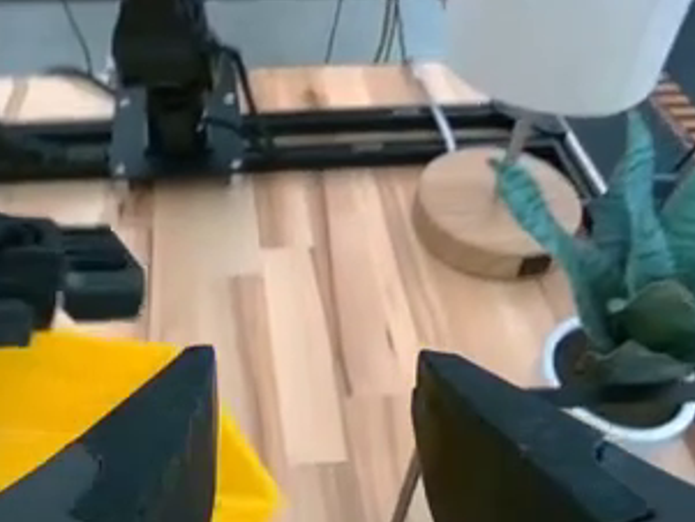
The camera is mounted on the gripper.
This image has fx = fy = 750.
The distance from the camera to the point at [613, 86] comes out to 20.4 inches.
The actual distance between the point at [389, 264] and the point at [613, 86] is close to 9.0 inches.
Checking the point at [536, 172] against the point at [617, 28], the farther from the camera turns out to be the point at [536, 172].
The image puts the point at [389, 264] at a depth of 25.7 inches.
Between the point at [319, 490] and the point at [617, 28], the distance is 13.8 inches.
